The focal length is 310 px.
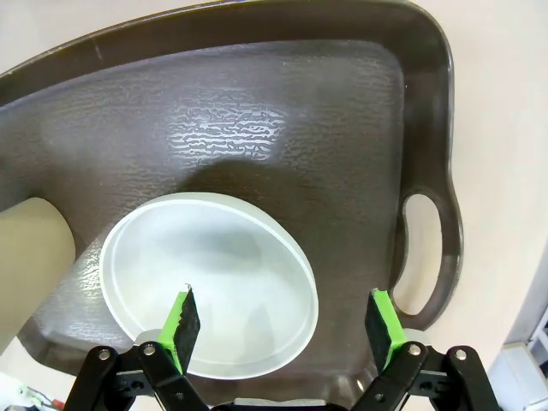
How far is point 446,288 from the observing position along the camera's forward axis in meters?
0.159

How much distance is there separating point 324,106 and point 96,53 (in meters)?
0.129

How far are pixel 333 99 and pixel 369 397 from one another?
13.8 cm

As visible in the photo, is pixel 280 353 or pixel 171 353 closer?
pixel 171 353

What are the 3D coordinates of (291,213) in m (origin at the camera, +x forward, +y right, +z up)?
(0.182, 0.010, -0.001)

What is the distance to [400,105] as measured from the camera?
0.153 m

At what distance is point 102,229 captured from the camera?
0.196 metres

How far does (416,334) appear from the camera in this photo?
10.1 cm

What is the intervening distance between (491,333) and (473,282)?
3.09 inches

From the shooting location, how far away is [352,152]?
0.166 m

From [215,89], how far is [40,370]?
450 mm

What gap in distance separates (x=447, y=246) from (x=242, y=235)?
0.116 meters

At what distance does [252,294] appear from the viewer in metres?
0.189

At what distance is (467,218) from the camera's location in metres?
0.179

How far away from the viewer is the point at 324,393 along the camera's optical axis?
0.234 m

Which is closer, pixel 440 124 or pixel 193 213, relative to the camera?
pixel 440 124

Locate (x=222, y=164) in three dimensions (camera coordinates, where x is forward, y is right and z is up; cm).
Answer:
(17.3, -3.0, 2.7)

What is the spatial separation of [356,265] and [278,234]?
8.7cm

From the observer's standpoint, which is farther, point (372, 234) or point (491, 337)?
point (491, 337)

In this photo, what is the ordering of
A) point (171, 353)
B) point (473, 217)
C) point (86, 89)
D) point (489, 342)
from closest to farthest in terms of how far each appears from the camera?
point (171, 353)
point (86, 89)
point (473, 217)
point (489, 342)

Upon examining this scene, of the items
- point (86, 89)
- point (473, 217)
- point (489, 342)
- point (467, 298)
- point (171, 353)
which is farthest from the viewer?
point (489, 342)

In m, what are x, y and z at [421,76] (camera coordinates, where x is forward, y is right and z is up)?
(0.137, 0.075, 0.070)

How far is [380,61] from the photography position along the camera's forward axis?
144 mm
